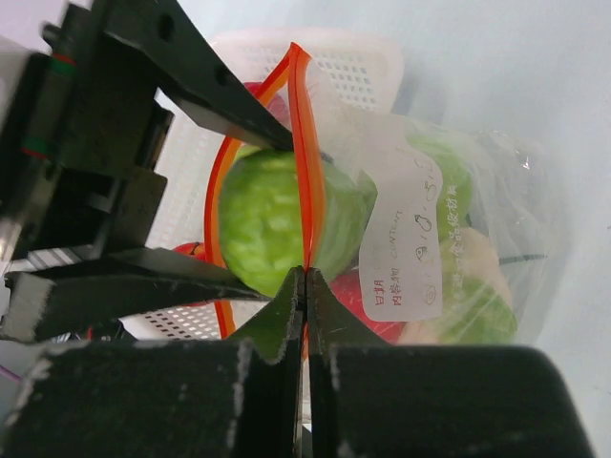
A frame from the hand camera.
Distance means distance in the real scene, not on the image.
Prompt: Kindly provide the distance between the spot at pixel <529, 15> and the spot at pixel <477, 96>. Tell me briefly.
Response: Straight line: 3.7 in.

Prompt: Does the camera see the spot at pixel <503, 258> from a shorter distance than the spot at pixel <176, 215>? Answer yes or no.
Response: Yes

Prompt: What is the depth value of the spot at pixel <529, 15>? Tell me briefly.
Response: Roughly 14.6 in from the viewpoint.

